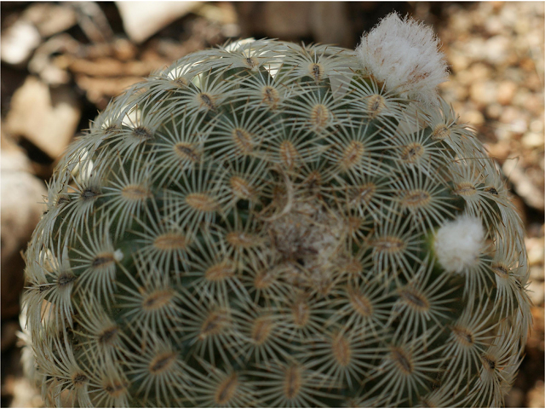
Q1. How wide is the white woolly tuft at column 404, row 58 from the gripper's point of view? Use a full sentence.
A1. The white woolly tuft at column 404, row 58 is approximately 1.2 centimeters in width.

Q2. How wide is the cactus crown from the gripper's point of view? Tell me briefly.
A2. The cactus crown is approximately 5.9 centimeters in width.

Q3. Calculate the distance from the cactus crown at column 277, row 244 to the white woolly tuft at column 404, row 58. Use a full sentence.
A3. Measured point to point, the cactus crown at column 277, row 244 and the white woolly tuft at column 404, row 58 are 3.0 centimeters apart.

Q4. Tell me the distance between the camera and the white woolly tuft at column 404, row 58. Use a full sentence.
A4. The camera sees the white woolly tuft at column 404, row 58 at a depth of 9.5 centimeters.

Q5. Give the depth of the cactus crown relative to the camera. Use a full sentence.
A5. The camera sees the cactus crown at a depth of 8.6 centimeters.

